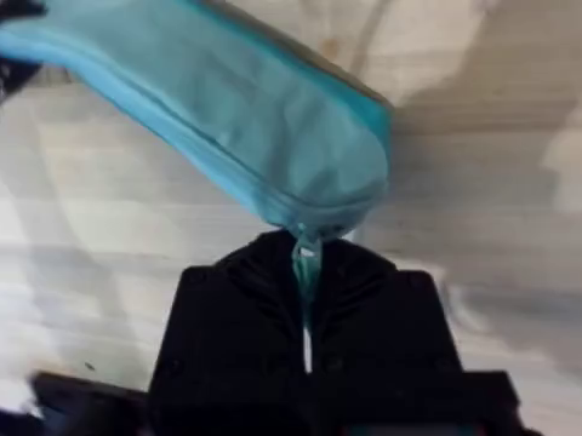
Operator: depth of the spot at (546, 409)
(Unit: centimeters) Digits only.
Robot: 28.8
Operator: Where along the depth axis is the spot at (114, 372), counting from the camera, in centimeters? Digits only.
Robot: 43.5
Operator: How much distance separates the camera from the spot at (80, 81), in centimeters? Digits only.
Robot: 32.2
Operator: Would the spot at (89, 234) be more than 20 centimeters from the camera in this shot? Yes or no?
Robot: Yes
